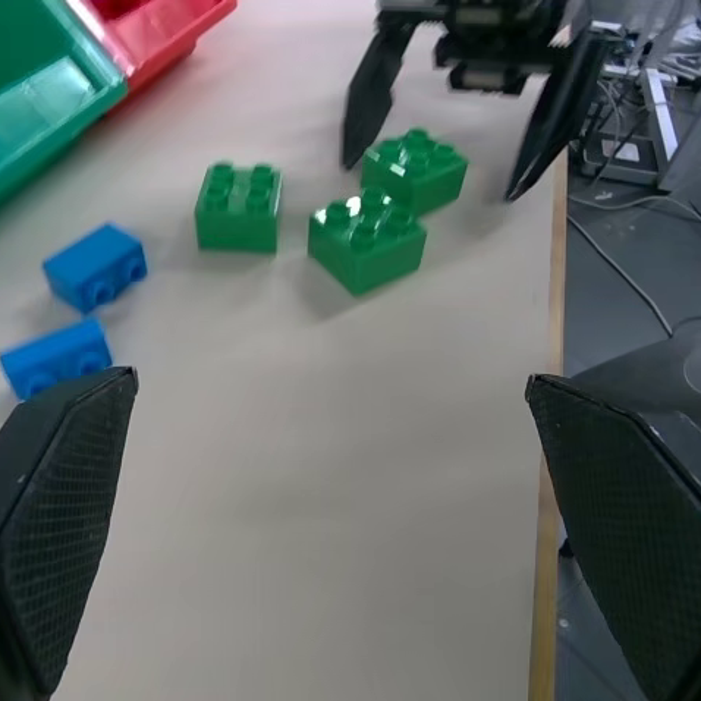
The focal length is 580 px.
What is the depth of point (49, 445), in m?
0.069
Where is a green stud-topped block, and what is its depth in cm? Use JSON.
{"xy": [365, 238], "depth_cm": 20.8}
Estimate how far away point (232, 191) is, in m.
0.233
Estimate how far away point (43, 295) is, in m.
0.216
